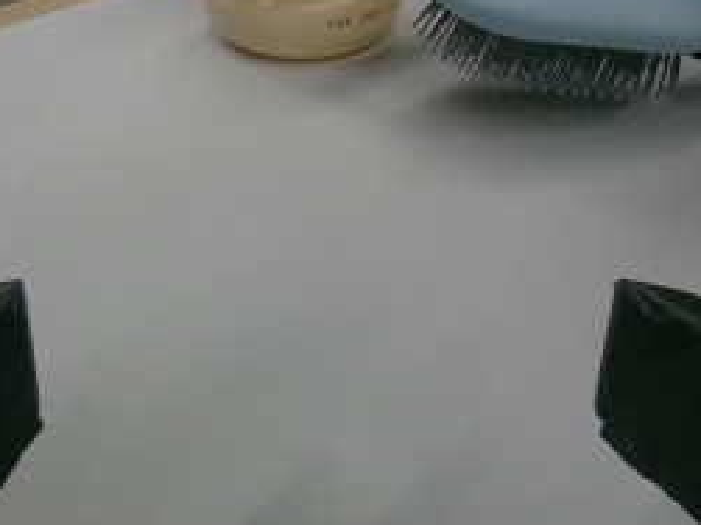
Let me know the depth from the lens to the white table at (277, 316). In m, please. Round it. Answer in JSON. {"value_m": 0.18}
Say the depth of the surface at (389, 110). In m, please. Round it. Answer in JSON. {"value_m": 0.28}
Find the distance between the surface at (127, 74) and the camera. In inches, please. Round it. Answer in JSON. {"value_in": 11}
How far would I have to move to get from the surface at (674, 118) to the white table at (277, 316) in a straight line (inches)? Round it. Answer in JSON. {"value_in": 8}
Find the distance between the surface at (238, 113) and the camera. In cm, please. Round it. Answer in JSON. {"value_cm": 27}
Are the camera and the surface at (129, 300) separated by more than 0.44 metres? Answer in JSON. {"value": false}
